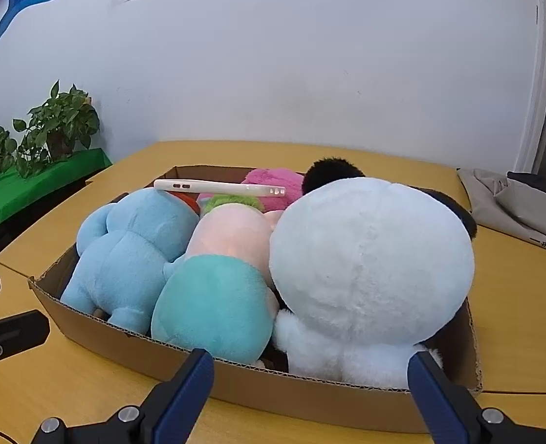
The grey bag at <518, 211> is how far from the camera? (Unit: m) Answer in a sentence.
It's 0.486 meters away.
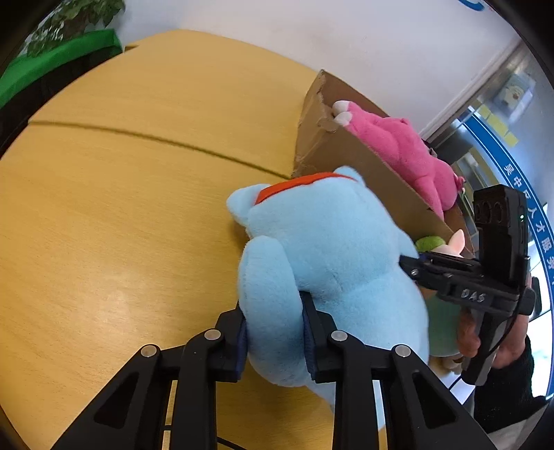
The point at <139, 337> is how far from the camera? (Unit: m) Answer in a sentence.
It's 0.122 meters away.
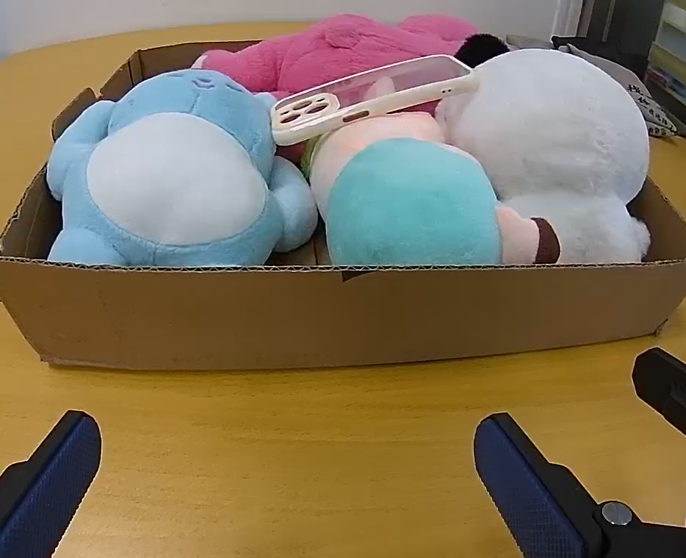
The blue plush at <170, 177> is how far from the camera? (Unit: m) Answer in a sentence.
It's 0.209 meters away.
